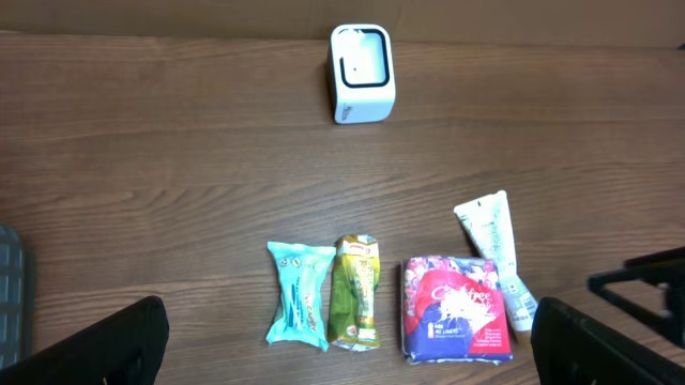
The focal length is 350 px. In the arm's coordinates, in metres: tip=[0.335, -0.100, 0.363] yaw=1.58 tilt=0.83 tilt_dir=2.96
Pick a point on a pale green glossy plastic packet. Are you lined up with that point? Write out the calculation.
Pale green glossy plastic packet: at (303, 261)
Spot straight below the gripper: (283, 320)
Offset right in the picture ≈ 0.020 m
Offset up in the picture ≈ 0.070 m
Picture right, in the arm's axes = (cos(yaw), sin(yaw)) = (cos(1.58), sin(1.58)) = (-0.009, 1.000)
Picture up, in the arm's axes = (-sin(yaw), cos(yaw)) = (-1.000, -0.009)
Move = offset right × picture right + offset up × picture up = 0.020 × (-0.009, 1.000) + 0.070 × (-1.000, -0.009) = (-0.070, 0.019) m
Goal = tip + move = (0.335, -0.100) + (-0.070, 0.019) = (0.265, -0.081) m
Distance to move = √((-0.070)² + 0.019²) = 0.073 m
Lined up (within 0.02 m)? 0.073 ≥ 0.02, so no
